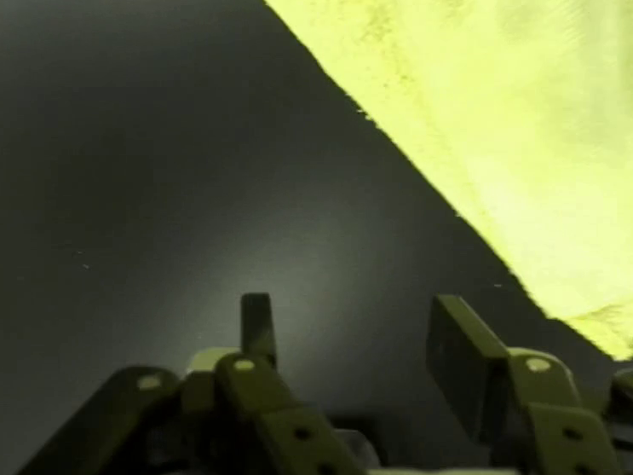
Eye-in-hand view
The picture puts the point at 282,123 at a depth of 29.0 centimetres.
The picture puts the point at 45,456 at a depth of 9.3 centimetres.
The picture puts the point at 157,290 at a depth of 35.5 centimetres.
The picture puts the point at 82,142 at a depth of 34.4 centimetres.
